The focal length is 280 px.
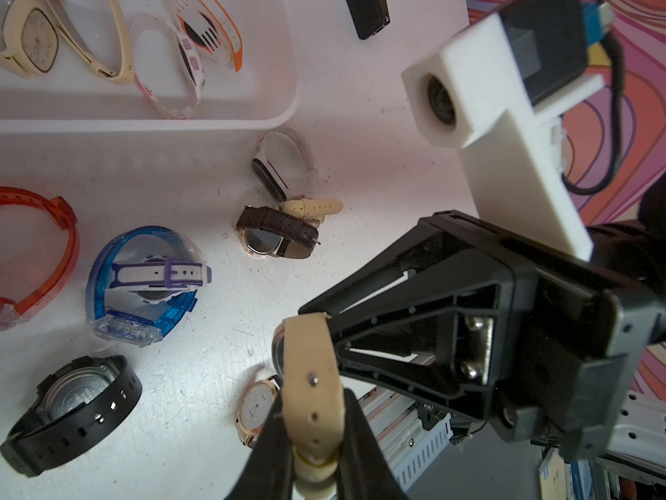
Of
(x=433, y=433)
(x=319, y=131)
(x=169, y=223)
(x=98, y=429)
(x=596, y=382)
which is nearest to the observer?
(x=596, y=382)

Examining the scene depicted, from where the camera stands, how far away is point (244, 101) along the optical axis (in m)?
0.253

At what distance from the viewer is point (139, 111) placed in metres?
0.200

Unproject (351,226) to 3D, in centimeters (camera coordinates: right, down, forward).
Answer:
(2.1, -2.6, 33.5)

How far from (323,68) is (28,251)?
0.309 m

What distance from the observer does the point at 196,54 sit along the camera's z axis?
0.203 metres

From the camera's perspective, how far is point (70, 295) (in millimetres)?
172

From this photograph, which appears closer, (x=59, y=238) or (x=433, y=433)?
(x=59, y=238)

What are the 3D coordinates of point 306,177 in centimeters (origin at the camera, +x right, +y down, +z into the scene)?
(-3.0, -7.2, 29.7)

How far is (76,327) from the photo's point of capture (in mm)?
173

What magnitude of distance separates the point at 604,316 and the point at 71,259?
252mm

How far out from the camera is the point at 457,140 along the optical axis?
104mm

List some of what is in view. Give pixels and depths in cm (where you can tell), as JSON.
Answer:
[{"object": "pink watch", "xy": [189, 65], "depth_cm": 20.3}, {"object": "desk", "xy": [215, 346], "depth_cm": 23.0}, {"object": "shallow white plastic storage box", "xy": [85, 123]}, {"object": "black plastic digital watch", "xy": [72, 404]}, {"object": "cream square watch", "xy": [38, 39], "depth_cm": 15.5}]

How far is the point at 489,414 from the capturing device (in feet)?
0.402

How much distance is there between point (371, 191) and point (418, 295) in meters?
0.262

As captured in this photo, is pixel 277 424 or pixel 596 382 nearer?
pixel 277 424

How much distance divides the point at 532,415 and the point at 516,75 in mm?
114

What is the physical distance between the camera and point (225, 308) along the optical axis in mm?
236
